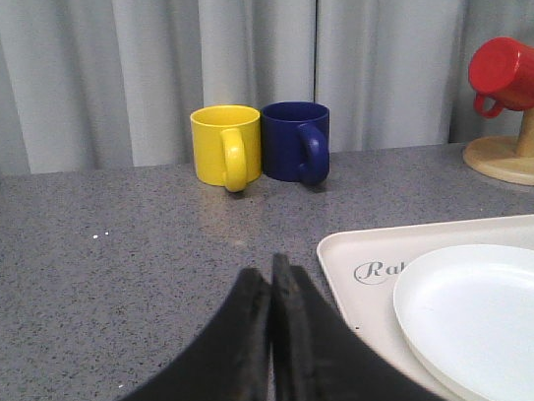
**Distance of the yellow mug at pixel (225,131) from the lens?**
roughly 0.567 meters

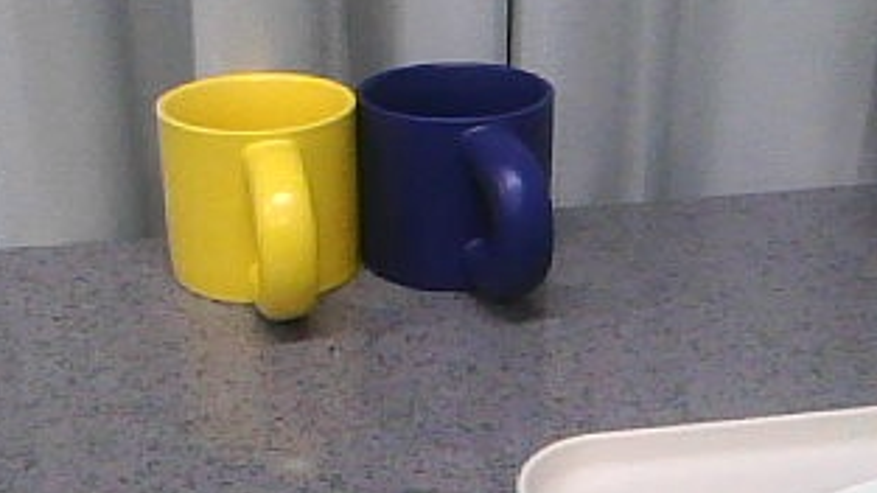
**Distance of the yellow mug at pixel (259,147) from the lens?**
roughly 0.565 meters

